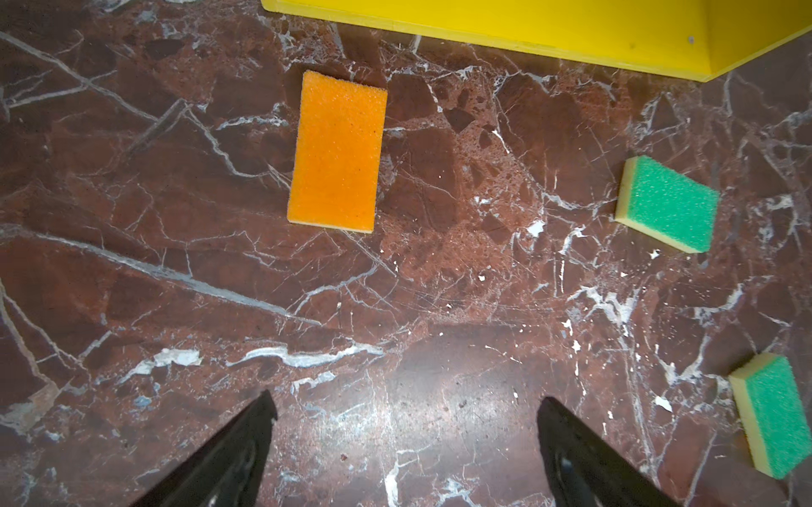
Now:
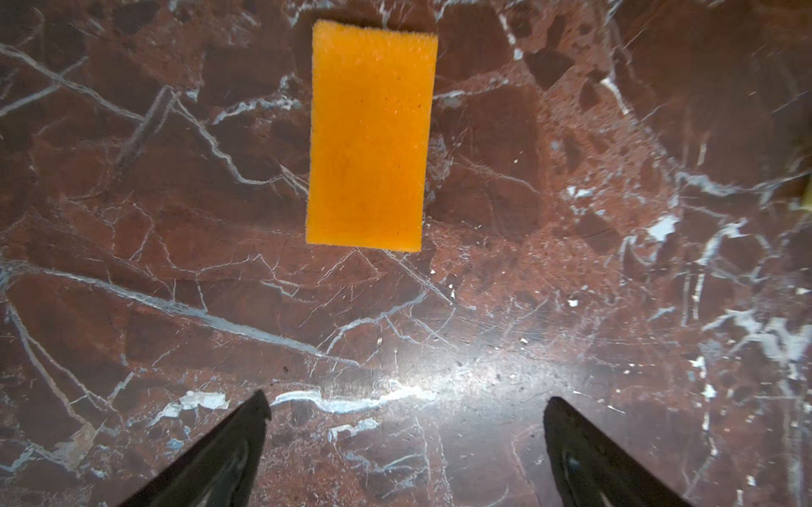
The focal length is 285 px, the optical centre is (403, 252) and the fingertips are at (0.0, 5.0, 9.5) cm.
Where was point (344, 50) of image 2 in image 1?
[324, 91]
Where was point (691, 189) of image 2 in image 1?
[551, 204]
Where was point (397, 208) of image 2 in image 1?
[358, 198]
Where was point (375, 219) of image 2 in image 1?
[341, 205]
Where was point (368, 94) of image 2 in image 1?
[339, 120]
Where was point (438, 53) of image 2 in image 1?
[387, 102]
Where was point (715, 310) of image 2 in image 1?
[574, 286]
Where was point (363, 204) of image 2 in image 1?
[333, 194]
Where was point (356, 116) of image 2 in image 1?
[330, 134]
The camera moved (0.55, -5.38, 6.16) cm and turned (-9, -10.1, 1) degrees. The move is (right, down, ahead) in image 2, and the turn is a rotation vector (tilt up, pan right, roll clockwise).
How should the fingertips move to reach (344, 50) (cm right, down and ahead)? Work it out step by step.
Same point in image 1: (324, 91)
Lens distortion: small
With the camera's turn undone = (324, 91) rotated by (9, 10.1, -1) degrees = (367, 34)
Disparity in x = 367 − 344 = 23 px
Pixels from centre = 367 − 403 = -36 px
Depth = (focal length × move right − pixels from centre × move ahead) / disparity = (285 × 0.55 − (-36) × 6.16) / 23 = (156.75 − (-221.76)) / 23 = 378.51 / 23 = 16.5 cm
Right of the camera ≈ -3.5 cm
Down from the camera ≈ -11.0 cm
From the fingertips = (right, down, depth) − fingertips = (-3.5, -11.0, 16.5) − (0.0, 5.0, 9.5) = (-3.5, -16.0, 7.0) cm
Between the fingers? no
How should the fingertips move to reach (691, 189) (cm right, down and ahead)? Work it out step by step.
Same point in image 1: (551, 204)
Lens distortion: small
With the camera's turn undone = (551, 204) rotated by (9, 10.1, -1) degrees = (629, 144)
Disparity in x = 629 − 691 = -62 px
Pixels from centre = 629 − 403 = 226 px
Depth = (focal length × move right − pixels from centre × move ahead) / disparity = (285 × 0.55 − 226 × 6.16) / (-62) = (156.75 − 1392.16) / (-62) = -1235.41 / (-62) = 19.9 cm
Right of the camera ≈ 20.2 cm
Down from the camera ≈ -4.1 cm
From the fingertips = (right, down, depth) − fingertips = (20.2, -4.1, 19.9) − (0.0, 5.0, 9.5) = (20.2, -9.1, 10.4) cm
Between the fingers? no
